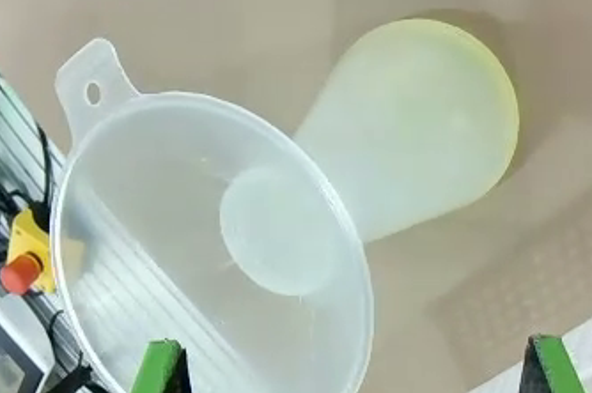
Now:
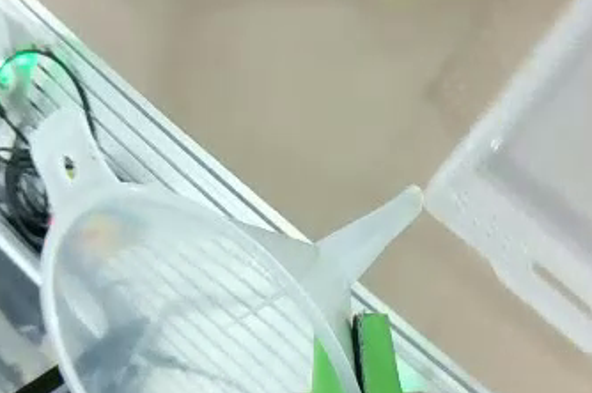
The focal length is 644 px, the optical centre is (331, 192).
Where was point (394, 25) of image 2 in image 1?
[407, 231]
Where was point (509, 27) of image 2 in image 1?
[541, 272]
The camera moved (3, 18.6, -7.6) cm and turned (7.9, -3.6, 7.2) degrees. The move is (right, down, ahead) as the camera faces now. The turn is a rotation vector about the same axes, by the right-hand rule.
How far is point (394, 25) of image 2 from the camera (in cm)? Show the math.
Match in image 1: (407, 231)
Lens distortion: small
With the camera's turn undone = (407, 231) rotated by (-7.9, 3.6, -7.2) degrees = (460, 309)
Shift in y = 309 − 25 = 284 px
Pixels from centre = 309 − 192 = 117 px
Depth = (focal length × move down − pixels from centre × move ahead) / shift = (644 × 18.6 − 117 × (-7.6)) / 284 = (11978.4 − (-889.2)) / 284 = 12867.6 / 284 = 45.3 cm
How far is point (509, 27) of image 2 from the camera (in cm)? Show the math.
Match in image 1: (541, 272)
Lens distortion: too large to triangulate
Estimated depth ≈ 41.1 cm
